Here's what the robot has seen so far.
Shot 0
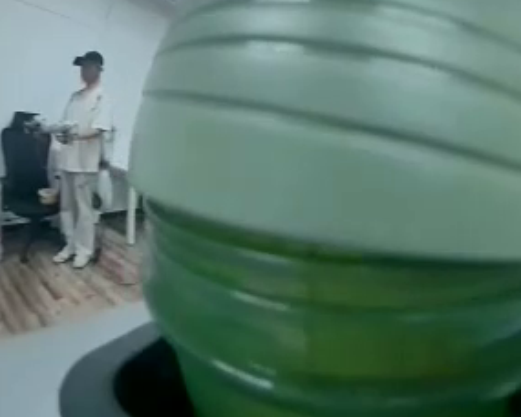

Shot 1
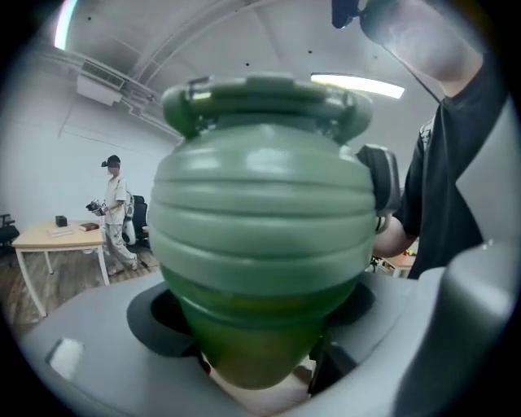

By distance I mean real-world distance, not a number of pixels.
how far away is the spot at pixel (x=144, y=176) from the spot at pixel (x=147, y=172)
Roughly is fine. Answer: approx. 13 cm
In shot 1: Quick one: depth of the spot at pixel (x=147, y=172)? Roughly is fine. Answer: approx. 234 cm
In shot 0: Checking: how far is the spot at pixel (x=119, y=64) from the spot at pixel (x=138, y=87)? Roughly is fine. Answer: approx. 38 cm
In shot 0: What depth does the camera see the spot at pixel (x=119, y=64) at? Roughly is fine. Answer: approx. 310 cm
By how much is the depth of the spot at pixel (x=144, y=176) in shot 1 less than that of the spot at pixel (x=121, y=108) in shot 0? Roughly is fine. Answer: 106 cm
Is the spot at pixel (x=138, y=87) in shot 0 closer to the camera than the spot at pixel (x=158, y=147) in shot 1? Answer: no
